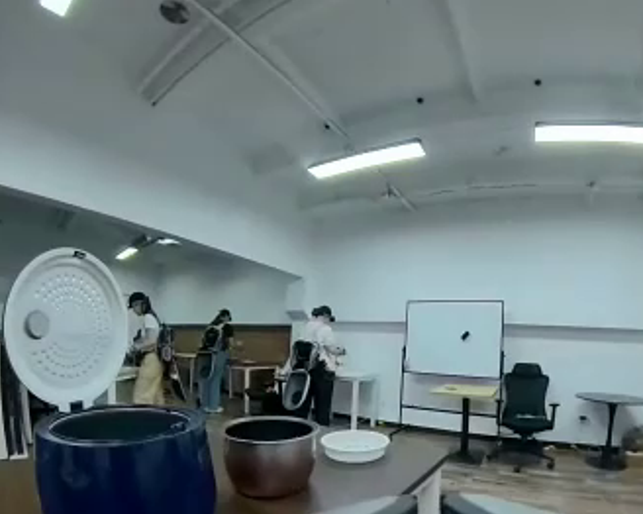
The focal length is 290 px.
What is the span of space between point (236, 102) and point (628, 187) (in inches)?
164.76

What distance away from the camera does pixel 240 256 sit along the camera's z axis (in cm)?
384.1

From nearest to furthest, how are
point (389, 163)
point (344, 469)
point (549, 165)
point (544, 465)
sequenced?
point (344, 469)
point (544, 465)
point (549, 165)
point (389, 163)

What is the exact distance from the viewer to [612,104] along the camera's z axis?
173.8 centimetres

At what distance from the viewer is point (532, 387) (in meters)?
2.299

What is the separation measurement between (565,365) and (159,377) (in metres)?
4.362

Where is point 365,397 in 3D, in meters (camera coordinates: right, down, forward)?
(0.512, 1.853, 3.650)

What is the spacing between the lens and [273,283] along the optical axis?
5156 millimetres

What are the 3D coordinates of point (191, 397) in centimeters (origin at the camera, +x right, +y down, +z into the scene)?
(-232.5, 216.9, 475.2)

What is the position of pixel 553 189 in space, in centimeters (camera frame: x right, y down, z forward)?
(247.0, -94.6, 272.8)

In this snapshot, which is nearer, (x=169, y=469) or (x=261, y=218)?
(x=169, y=469)

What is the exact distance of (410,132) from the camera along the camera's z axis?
2.874 meters

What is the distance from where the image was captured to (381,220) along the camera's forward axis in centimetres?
420.5

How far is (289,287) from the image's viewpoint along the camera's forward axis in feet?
15.555

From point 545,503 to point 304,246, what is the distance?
14.255ft

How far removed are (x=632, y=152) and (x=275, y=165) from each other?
3.978m

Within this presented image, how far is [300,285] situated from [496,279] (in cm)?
279.0

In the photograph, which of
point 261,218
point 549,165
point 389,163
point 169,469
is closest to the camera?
point 169,469

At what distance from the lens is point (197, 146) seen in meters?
3.535

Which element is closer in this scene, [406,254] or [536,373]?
[536,373]

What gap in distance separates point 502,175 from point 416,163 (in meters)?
0.983

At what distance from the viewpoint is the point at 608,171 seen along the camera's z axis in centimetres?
225.0

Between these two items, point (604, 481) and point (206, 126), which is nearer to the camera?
point (604, 481)
